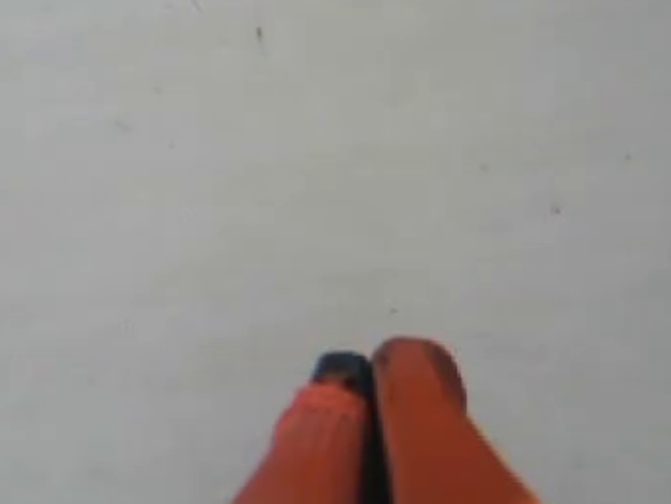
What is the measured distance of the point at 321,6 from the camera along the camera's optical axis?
48.6 cm

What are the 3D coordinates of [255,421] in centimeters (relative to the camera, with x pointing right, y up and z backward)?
(-3.0, -6.3, -36.7)

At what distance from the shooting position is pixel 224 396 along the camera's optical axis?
0.376 metres

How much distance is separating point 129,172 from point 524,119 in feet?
0.601

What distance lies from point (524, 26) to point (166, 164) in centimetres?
18.2

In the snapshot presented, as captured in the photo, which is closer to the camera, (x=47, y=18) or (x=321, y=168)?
(x=321, y=168)

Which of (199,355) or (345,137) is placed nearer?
(199,355)

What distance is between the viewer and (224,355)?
385 mm

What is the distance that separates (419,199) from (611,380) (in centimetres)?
11.1

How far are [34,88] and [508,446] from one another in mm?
303

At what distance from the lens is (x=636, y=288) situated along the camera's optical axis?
1.199 ft

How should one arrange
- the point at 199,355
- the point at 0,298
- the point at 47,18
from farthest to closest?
the point at 47,18 → the point at 0,298 → the point at 199,355

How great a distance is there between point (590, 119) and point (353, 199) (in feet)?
0.360

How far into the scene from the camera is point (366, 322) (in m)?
0.381

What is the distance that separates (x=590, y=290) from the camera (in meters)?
0.369

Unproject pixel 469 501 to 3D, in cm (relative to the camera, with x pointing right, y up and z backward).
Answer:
(1.1, -2.1, -8.3)

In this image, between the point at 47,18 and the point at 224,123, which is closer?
the point at 224,123

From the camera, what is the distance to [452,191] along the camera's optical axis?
0.407 metres

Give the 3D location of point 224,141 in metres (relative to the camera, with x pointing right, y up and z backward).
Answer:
(-0.052, 0.052, -0.447)

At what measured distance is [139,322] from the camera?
0.402m

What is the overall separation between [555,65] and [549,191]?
7.3 centimetres

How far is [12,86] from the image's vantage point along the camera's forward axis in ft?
1.629

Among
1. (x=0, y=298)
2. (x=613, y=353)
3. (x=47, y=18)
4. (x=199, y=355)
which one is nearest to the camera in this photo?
(x=613, y=353)
